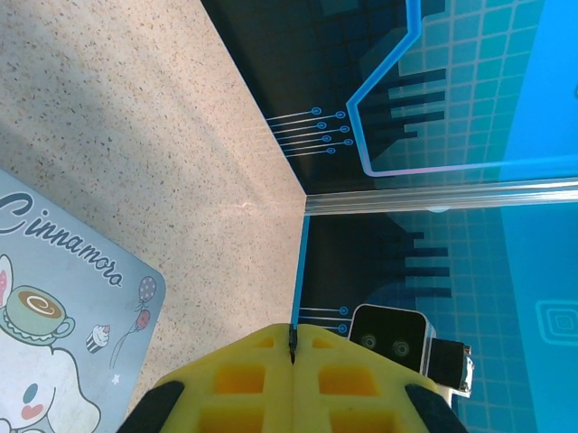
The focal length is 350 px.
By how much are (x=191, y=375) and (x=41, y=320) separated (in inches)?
5.65

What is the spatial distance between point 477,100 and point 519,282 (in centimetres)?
35.0

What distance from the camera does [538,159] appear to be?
0.660 metres

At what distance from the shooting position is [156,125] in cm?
35.9

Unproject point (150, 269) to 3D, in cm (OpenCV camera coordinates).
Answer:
(-9.3, 3.6, 23.6)

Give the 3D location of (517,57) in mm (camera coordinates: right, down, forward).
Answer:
(322, -225, 491)

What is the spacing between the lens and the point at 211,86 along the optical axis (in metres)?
0.463

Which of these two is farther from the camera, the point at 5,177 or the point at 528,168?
the point at 528,168

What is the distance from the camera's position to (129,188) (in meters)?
0.320

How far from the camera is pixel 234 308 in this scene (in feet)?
1.602

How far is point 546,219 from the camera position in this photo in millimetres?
691

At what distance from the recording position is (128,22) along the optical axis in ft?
1.078

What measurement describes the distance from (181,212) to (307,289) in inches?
18.23

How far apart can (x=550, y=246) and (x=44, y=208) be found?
796 mm

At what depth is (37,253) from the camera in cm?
16.6

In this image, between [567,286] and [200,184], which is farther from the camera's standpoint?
[567,286]

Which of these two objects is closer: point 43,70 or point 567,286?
point 43,70
